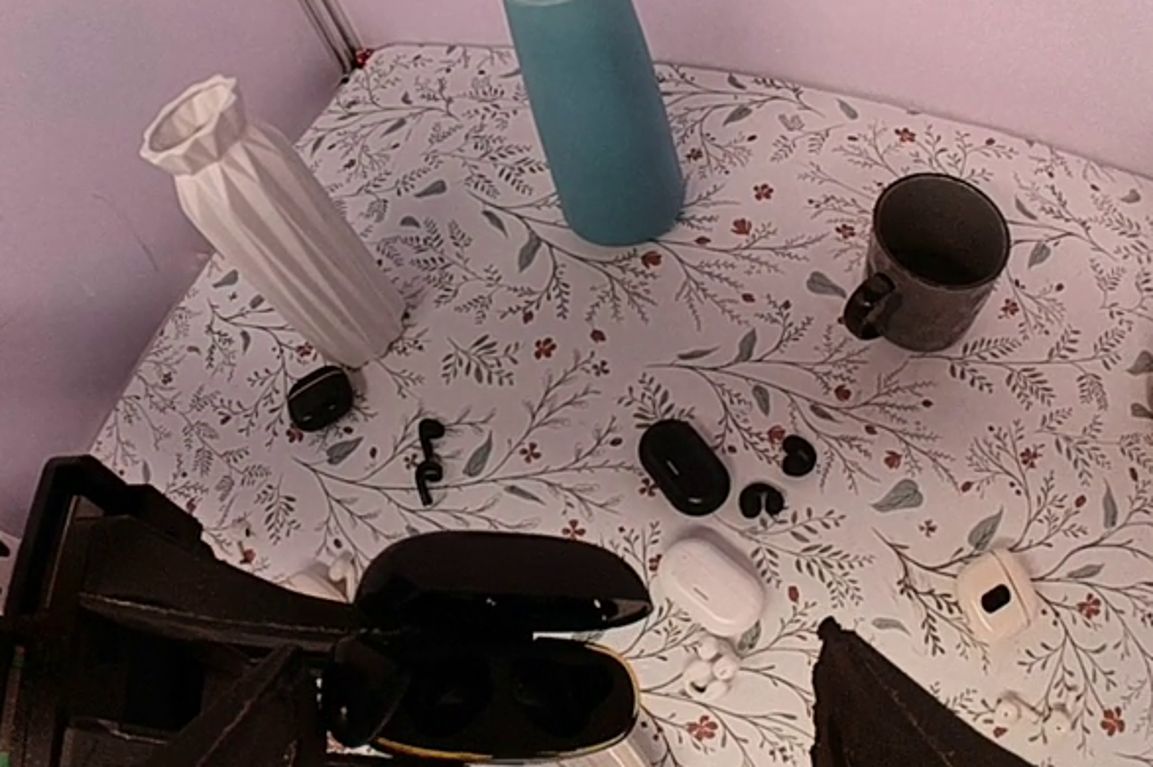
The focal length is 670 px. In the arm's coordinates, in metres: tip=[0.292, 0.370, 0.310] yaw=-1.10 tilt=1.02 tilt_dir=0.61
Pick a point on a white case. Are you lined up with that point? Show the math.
White case: at (713, 583)
Spot straight below the gripper: (593, 684)
Error right in the image ≈ 0.021 m
Error up in the image ≈ 0.063 m
Image right, in the arm's axes = (cos(yaw), sin(yaw)) = (cos(-1.10), sin(-1.10)) = (0.454, -0.891)
Image up, in the arm's axes = (-sin(yaw), cos(yaw)) = (0.891, 0.454)
Move = error right × image right + error up × image up = 0.021 × (0.454, -0.891) + 0.063 × (0.891, 0.454) = (0.066, 0.010) m
New position = tip + move = (0.292, 0.370) + (0.066, 0.010) = (0.358, 0.380) m
Length of the move = √(0.066² + 0.010²) = 0.067 m
Lined up (within 0.02 m)? 0.067 ≥ 0.02, so no
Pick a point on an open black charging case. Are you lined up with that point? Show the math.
Open black charging case: at (498, 697)
Spot straight below the gripper: (593, 684)
Error right in the image ≈ -0.014 m
Error up in the image ≈ -0.002 m
Image right, in the arm's axes = (cos(yaw), sin(yaw)) = (cos(-1.10), sin(-1.10)) = (0.454, -0.891)
Image up, in the arm's axes = (-sin(yaw), cos(yaw)) = (0.891, 0.454)
Move = error right × image right + error up × image up = -0.014 × (0.454, -0.891) + (-0.002) × (0.891, 0.454) = (-0.008, 0.012) m
New position = tip + move = (0.292, 0.370) + (-0.008, 0.012) = (0.284, 0.382) m
Length of the move = √((-0.008)² + 0.012²) = 0.014 m
Lined up (within 0.02 m)? 0.014 < 0.02, so yes
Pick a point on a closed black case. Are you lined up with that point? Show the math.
Closed black case: at (683, 465)
Spot straight below the gripper: (593, 684)
Error right in the image ≈ 0.011 m
Error up in the image ≈ 0.137 m
Image right, in the arm's axes = (cos(yaw), sin(yaw)) = (cos(-1.10), sin(-1.10)) = (0.454, -0.891)
Image up, in the arm's axes = (-sin(yaw), cos(yaw)) = (0.891, 0.454)
Move = error right × image right + error up × image up = 0.011 × (0.454, -0.891) + 0.137 × (0.891, 0.454) = (0.127, 0.052) m
New position = tip + move = (0.292, 0.370) + (0.127, 0.052) = (0.419, 0.422) m
Length of the move = √(0.127² + 0.052²) = 0.137 m
Lined up (within 0.02 m)? 0.137 ≥ 0.02, so no
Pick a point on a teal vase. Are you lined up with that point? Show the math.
Teal vase: at (595, 93)
Spot straight below the gripper: (593, 684)
Error right in the image ≈ -0.006 m
Error up in the image ≈ 0.327 m
Image right, in the arm's axes = (cos(yaw), sin(yaw)) = (cos(-1.10), sin(-1.10)) = (0.454, -0.891)
Image up, in the arm's axes = (-sin(yaw), cos(yaw)) = (0.891, 0.454)
Move = error right × image right + error up × image up = -0.006 × (0.454, -0.891) + 0.327 × (0.891, 0.454) = (0.289, 0.154) m
New position = tip + move = (0.292, 0.370) + (0.289, 0.154) = (0.581, 0.524) m
Length of the move = √(0.289² + 0.154²) = 0.327 m
Lined up (within 0.02 m)? 0.327 ≥ 0.02, so no
